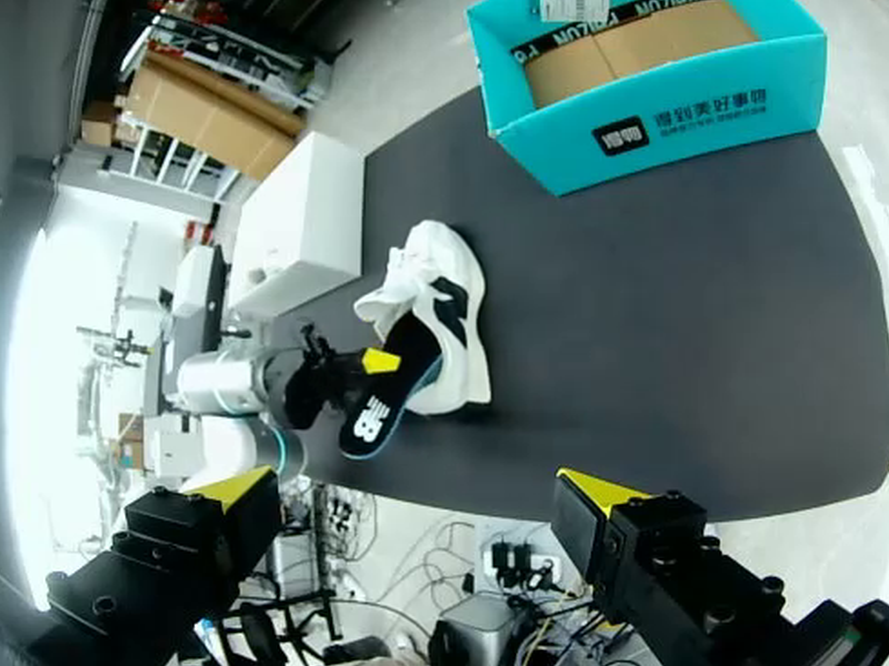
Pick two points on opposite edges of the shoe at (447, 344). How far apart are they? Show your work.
True span ≈ 24.1 cm
Edge pixels: (397, 249), (478, 402)
Apparent span = √((478 - 397)² + (402 - 249)²) = 173 px
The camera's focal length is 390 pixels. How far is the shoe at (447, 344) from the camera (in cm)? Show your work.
Depth = focal length × true span / apparent span = 390 × 24.1 / 173 = 54.3 cm
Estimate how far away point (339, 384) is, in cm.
48.8
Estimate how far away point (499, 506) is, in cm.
46.6
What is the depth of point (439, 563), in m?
1.42
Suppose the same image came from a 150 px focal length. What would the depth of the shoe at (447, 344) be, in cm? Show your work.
Depth = focal length × true span / apparent span = 150 × 24.1 / 173 = 20.9 cm
